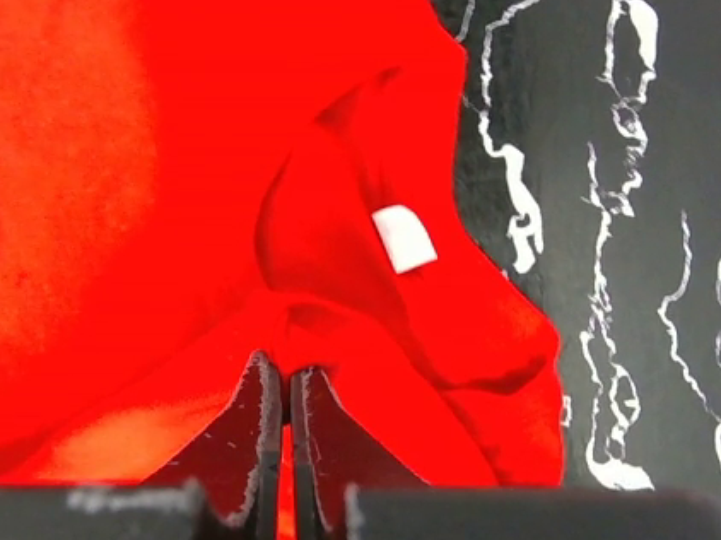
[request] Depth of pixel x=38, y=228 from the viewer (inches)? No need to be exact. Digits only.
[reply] 11
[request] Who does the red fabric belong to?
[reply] I can't tell from the photo who owns the red fabric.
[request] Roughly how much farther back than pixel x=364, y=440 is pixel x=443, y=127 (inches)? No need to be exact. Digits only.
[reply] 7
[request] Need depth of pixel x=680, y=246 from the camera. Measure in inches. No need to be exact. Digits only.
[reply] 11
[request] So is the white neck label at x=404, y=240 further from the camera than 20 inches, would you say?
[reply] Nope.
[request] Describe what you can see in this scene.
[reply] A bright red piece of fabric lies crumpled over a dark surface with irregular white vein-like markings, and a small white patch stands out on the fabric. At the bottom, two dark gripper fingers come together at the fabric, which is bunched up around their tips.
